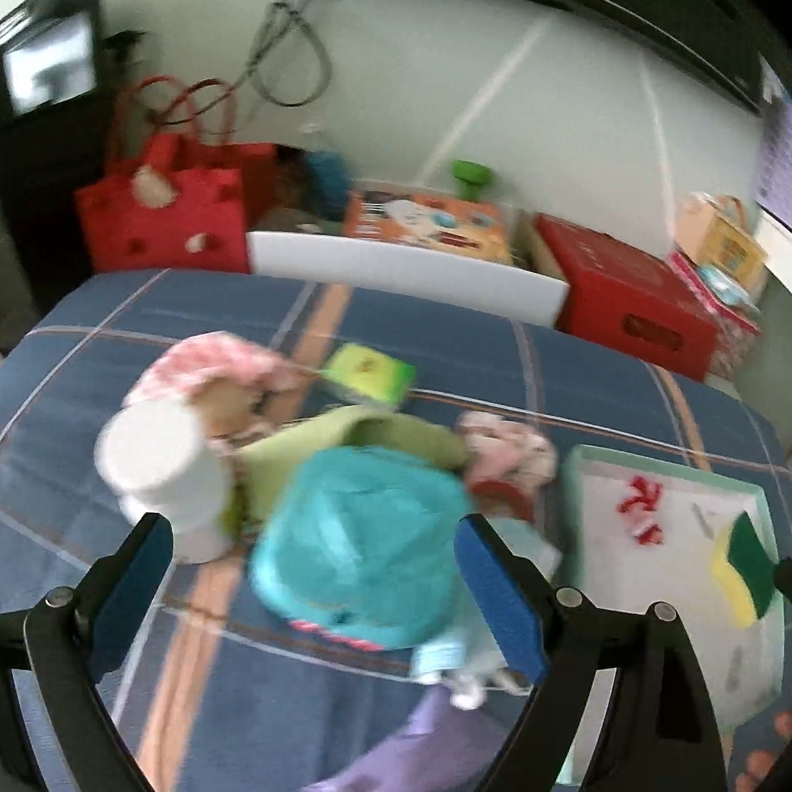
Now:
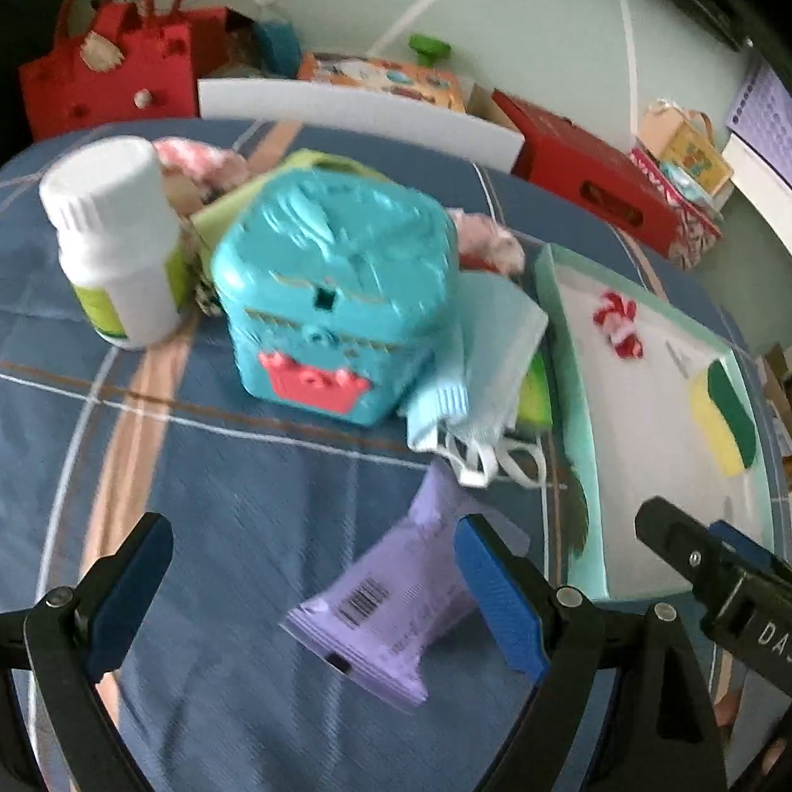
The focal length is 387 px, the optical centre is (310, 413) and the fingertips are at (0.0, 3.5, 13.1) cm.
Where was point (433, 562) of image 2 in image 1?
[417, 766]
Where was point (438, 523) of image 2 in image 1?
[430, 736]
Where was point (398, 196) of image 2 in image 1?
[419, 490]
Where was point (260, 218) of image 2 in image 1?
[295, 527]
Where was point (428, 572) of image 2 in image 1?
[412, 773]
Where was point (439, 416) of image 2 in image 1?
[439, 667]
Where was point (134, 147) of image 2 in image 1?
[183, 430]
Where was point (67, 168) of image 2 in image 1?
[123, 442]
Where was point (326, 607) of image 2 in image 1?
[332, 788]
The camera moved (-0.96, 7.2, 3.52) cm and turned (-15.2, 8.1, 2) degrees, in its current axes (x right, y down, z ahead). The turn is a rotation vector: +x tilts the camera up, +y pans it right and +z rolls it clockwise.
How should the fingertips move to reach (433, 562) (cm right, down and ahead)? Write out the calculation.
Same point in image 1: (417, 766)
Lens distortion: too large to triangulate
Estimated depth ≈ 12.7 cm
Right of the camera ≈ 4.4 cm
Down from the camera ≈ 5.3 cm
Offset = (right, down, depth) − fingertips = (4.4, 5.3, 12.7) − (0.0, 3.5, 13.1) = (4.4, 1.8, -0.4) cm
Is that point where the fingertips would close? maybe
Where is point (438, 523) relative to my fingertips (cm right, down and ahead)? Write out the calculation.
Same point in image 1: (430, 736)
Lens distortion: too large to triangulate
Estimated depth ≈ 13.6 cm
Right of the camera ≈ 4.8 cm
Down from the camera ≈ 4.1 cm
Offset = (right, down, depth) − fingertips = (4.8, 4.1, 13.6) − (0.0, 3.5, 13.1) = (4.8, 0.6, 0.5) cm
Is that point where the fingertips would close? maybe
